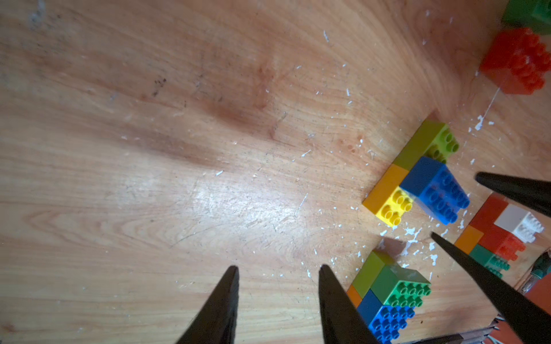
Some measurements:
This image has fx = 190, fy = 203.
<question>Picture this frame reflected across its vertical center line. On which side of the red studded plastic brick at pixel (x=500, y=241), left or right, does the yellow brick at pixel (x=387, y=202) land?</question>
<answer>right</answer>
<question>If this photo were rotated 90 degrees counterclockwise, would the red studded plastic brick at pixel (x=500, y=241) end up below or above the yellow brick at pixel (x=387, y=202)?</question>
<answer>above</answer>
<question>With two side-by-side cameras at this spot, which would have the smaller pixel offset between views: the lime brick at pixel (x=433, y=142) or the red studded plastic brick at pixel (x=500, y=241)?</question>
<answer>the red studded plastic brick</answer>
